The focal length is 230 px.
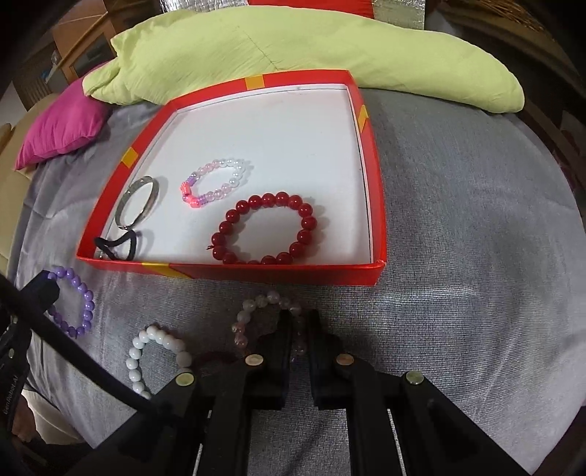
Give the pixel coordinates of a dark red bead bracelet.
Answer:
(269,228)

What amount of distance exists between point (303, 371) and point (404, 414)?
2.54 inches

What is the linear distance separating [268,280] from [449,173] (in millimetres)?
181

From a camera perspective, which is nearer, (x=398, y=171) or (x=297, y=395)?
(x=297, y=395)

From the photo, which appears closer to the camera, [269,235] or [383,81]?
[269,235]

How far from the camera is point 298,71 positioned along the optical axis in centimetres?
21.5

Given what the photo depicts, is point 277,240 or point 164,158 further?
point 164,158

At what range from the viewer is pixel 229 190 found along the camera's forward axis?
165 millimetres

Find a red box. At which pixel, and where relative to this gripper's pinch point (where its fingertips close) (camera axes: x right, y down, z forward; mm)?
(377, 190), offset (45, -75, -11)

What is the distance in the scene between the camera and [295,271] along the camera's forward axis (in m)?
0.110

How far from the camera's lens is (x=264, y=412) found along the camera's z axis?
104 mm

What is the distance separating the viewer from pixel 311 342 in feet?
0.310

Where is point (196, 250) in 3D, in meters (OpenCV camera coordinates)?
(-0.071, -0.005, 0.148)

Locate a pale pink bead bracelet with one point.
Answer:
(253, 314)

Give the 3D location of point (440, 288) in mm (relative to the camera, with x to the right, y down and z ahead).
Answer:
(90, 19, 119)

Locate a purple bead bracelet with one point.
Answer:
(74, 304)

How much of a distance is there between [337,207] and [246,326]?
95 millimetres

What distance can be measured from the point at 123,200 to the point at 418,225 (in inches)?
11.29

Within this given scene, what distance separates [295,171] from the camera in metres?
0.165

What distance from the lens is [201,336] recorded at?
12.6 cm

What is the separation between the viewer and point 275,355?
0.278 feet
